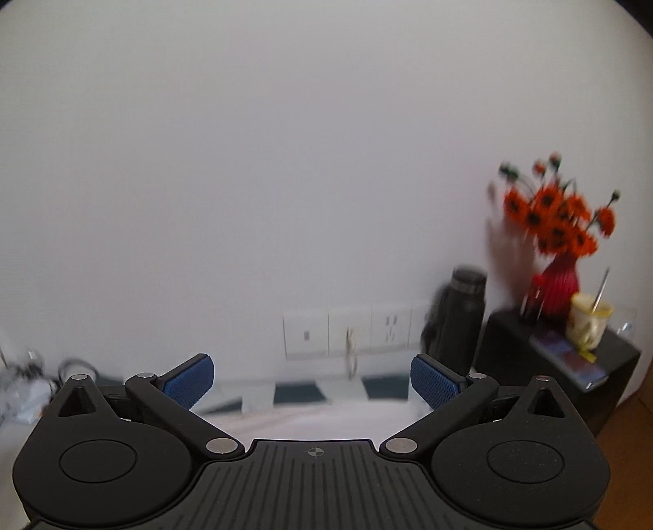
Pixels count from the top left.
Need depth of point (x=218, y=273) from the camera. 54.3 cm
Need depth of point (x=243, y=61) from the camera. 42.4 cm
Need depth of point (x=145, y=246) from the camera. 51.4 cm
